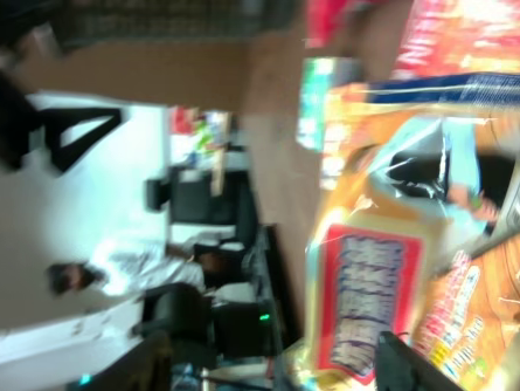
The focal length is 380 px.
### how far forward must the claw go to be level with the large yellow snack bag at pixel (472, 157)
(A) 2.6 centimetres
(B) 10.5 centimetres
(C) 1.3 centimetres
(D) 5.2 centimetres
(D)

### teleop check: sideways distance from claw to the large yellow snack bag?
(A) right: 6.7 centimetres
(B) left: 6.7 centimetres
(A)

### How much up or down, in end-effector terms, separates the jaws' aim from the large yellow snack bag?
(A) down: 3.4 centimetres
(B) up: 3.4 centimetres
(B)

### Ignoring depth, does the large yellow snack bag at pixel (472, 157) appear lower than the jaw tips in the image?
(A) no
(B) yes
(A)

